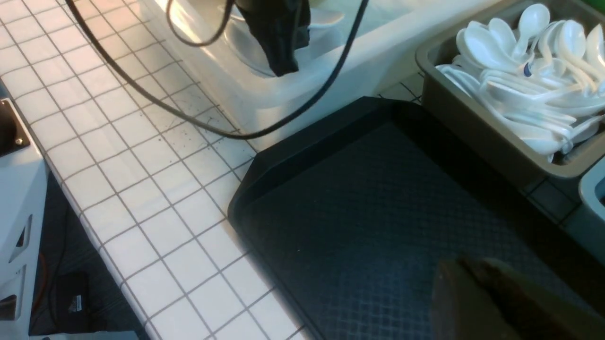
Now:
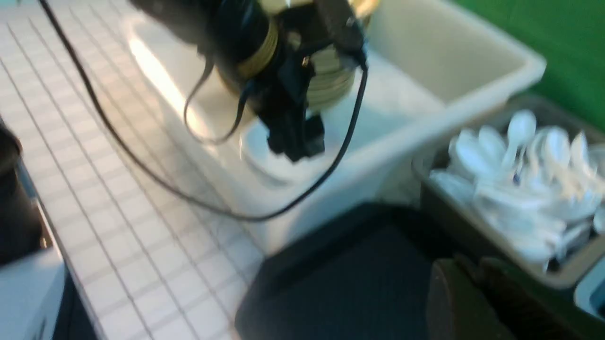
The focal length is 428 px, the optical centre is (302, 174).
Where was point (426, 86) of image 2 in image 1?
out of view
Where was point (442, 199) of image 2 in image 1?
[447, 91]
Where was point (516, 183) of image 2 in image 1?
[526, 76]
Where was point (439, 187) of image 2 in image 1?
[445, 79]
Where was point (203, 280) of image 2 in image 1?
[193, 176]
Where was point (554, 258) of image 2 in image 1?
[560, 150]
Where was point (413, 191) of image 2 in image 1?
[415, 86]
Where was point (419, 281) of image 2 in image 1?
[417, 178]
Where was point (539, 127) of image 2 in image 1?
[553, 19]
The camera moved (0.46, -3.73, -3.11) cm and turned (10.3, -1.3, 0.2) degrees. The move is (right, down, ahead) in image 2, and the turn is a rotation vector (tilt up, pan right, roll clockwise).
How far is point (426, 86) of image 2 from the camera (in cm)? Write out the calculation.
Same point in image 1: out of view, so can't triangulate
Depth by eye: about 79.3 cm
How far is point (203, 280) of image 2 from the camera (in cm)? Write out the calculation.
Same point in image 1: (193, 176)
Lens distortion: small
Without the rotation = (193, 176) rotated by (-10.3, 1.3, -0.2) degrees = (202, 254)
Shift in y = 254 - 280 = -26 px
Pixels from centre = 254 - 174 = 80 px
Depth = (focal length * move down - pixels from centre * move ahead) / shift = (428 * (-3.73) - 80 * (-3.11)) / (-26) = (-1596.44 - (-248.8)) / (-26) = -1347.64 / (-26) = 51.8 cm
